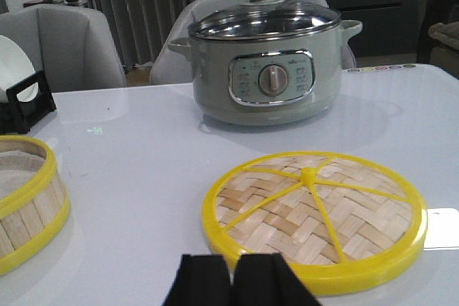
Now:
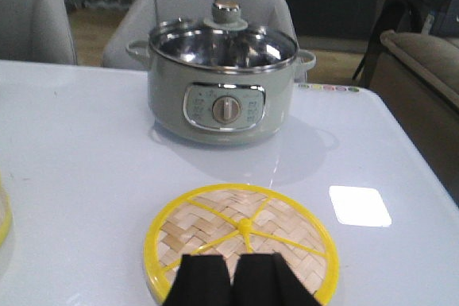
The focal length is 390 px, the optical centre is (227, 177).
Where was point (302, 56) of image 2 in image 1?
[347, 23]
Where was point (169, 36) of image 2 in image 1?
[209, 30]
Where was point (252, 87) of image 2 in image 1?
[297, 51]
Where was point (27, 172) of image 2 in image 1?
[84, 169]
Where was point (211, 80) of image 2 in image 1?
[254, 51]
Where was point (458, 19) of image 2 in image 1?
out of view
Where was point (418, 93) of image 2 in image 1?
out of view
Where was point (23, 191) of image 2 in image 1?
[80, 184]
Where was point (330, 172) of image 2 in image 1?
[398, 134]
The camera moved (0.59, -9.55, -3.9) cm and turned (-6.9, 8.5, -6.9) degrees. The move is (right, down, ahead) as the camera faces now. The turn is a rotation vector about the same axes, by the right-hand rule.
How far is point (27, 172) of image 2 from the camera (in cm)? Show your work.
Same point in image 1: (84, 169)
Lens distortion: small
With the camera's turn undone = (84, 169) rotated by (6.9, -8.5, 6.9) degrees = (17, 97)
Parallax in y = 97 - 172 = -75 px
Pixels from centre = 97 - 177 = -80 px
Depth = (focal length × move down - pixels from centre × move ahead) / parallax = (390 × (-9.55) - (-80) × (-3.9)) / (-75) = (-3724.5 - 312) / (-75) = -4036.5 / (-75) = 53.8 cm
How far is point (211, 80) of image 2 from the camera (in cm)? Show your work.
Same point in image 1: (254, 51)
Lens distortion: small
With the camera's turn undone = (254, 51) rotated by (6.9, -8.5, 6.9) degrees = (215, -2)
Parallax in y = -2 - 80 = -82 px
Pixels from centre = -2 - 177 = -179 px
Depth = (focal length × move down - pixels from centre × move ahead) / parallax = (390 × (-9.55) - (-179) × (-3.9)) / (-82) = (-3724.5 - 698.1) / (-82) = -4422.6 / (-82) = 53.9 cm
